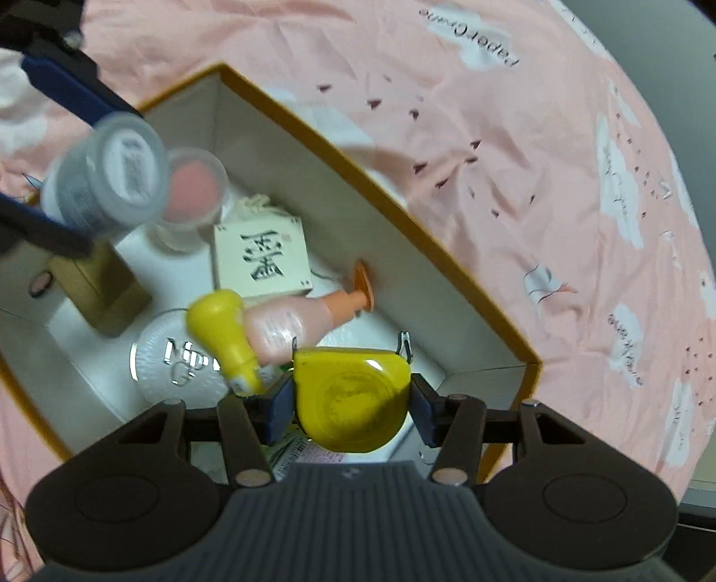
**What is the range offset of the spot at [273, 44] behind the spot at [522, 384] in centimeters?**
My estimate is 5.0cm.

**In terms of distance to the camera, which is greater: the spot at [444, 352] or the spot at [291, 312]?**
The spot at [444, 352] is more distant.

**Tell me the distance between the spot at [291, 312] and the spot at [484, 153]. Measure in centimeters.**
I get 28.1cm.

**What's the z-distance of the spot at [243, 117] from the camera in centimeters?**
Close to 19.2cm.

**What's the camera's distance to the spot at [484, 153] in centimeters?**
The camera is 33.4cm from the spot at [484, 153].

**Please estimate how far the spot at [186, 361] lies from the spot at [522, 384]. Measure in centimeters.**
Approximately 22.4cm.

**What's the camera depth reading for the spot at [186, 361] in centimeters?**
Maybe 20.1cm.

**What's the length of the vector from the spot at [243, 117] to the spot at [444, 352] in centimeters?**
They're about 23.5cm apart.

